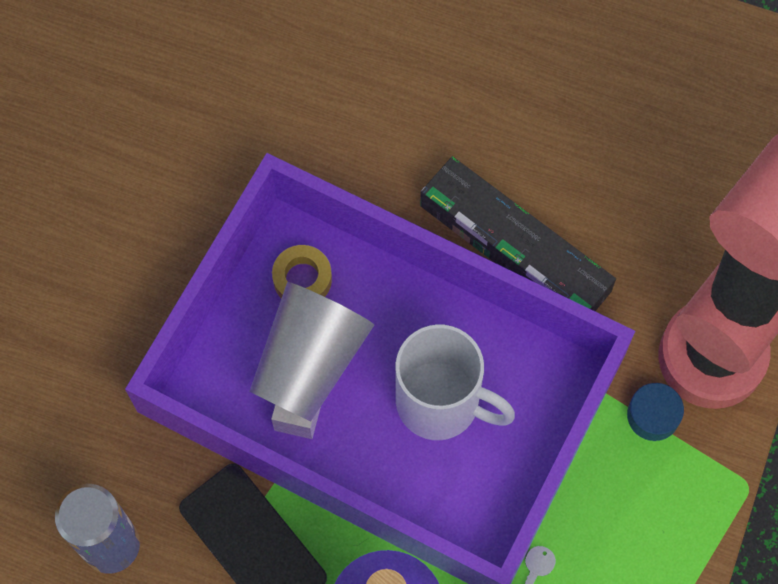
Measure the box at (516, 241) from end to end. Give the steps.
Actual size ≈ 20.1 cm
Edge pixels: (432, 178), (601, 304)
Size in pixels = sqrt((601 - 432)^2 + (304 - 178)^2) = 211 px
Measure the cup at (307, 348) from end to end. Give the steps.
Actual size ≈ 10.2 cm
Edge pixels: (279, 405), (332, 301)
Size in pixels = sqrt((332 - 279)^2 + (405 - 301)^2) = 117 px
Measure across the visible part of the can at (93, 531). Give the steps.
Actual size ≈ 5.0 cm
Edge pixels: (73, 547), (122, 510)
Size in pixels = sqrt((122 - 73)^2 + (547 - 510)^2) = 61 px
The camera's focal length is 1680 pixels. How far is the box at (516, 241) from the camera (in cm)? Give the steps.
Depth = focal length * actual size / size in pixels = 1680 * 20.1 / 211 = 160.0 cm
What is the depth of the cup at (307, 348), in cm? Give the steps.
Depth = focal length * actual size / size in pixels = 1680 * 10.2 / 117 = 146.5 cm
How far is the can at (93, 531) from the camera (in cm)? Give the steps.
Depth = focal length * actual size / size in pixels = 1680 * 5.0 / 61 = 137.7 cm
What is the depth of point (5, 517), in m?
1.536
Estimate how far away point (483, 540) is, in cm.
152.3
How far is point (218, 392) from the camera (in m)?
1.571
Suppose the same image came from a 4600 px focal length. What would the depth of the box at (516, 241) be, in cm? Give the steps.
Depth = focal length * actual size / size in pixels = 4600 * 20.1 / 211 = 438.2 cm
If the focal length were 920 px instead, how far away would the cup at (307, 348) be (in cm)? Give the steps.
Depth = focal length * actual size / size in pixels = 920 * 10.2 / 117 = 80.2 cm
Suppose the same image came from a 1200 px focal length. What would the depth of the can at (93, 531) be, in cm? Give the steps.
Depth = focal length * actual size / size in pixels = 1200 * 5.0 / 61 = 98.4 cm
